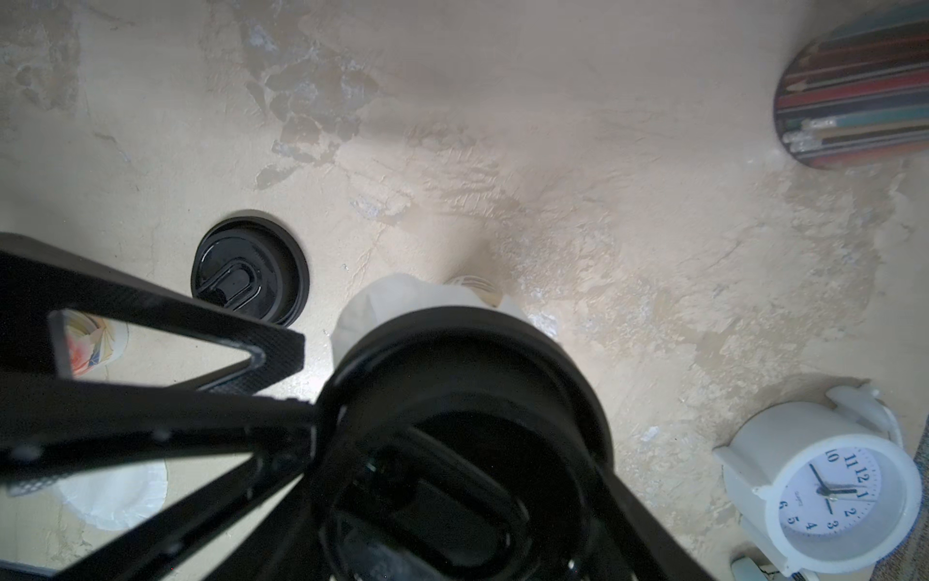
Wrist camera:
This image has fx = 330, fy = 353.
- Want the black lid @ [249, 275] closer to the image centre? Push it from which side, right or left?
- left
- To slide the black lid toward the centre of the photo, which side of it should I push, right or left?
- left
- If a printed copy of the photo were rotated by 180 degrees once, where would the white clock be, left or right?
- left
- Suppose a fan blew on the white clock from the side that faces the centre of the picture. Which way would it get pushed, left or right?
- right
